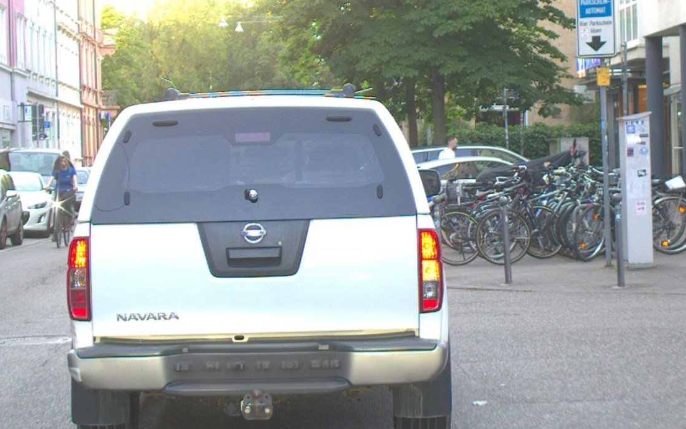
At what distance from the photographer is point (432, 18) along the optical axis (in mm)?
44117

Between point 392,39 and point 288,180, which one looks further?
point 392,39

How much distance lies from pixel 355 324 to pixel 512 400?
138 inches

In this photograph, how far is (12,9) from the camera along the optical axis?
75864mm

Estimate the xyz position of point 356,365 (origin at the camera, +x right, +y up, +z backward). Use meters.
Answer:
(0.06, -0.67, -9.48)

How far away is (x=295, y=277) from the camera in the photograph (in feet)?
30.9

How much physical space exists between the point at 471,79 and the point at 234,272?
38.4 meters

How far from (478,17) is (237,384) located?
1444 inches

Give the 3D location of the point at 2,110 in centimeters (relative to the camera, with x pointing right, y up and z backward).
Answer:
(-1148, 346, -7156)

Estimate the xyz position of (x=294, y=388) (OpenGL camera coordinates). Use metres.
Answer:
(-0.22, -0.77, -9.48)

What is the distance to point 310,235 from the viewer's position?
372 inches

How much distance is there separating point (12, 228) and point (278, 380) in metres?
29.2

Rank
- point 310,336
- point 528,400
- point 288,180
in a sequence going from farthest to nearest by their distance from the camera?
point 528,400 → point 288,180 → point 310,336

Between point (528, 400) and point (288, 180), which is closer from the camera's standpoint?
point (288, 180)

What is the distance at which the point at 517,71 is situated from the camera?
4321cm

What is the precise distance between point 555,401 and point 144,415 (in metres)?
3.23

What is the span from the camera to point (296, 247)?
9.43 m

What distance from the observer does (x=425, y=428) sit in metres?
10.1

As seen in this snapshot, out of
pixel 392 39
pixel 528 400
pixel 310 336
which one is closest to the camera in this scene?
pixel 310 336

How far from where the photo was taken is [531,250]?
27.9 meters

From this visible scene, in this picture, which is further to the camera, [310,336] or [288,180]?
[288,180]

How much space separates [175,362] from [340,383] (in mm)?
748

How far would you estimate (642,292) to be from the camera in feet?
71.0
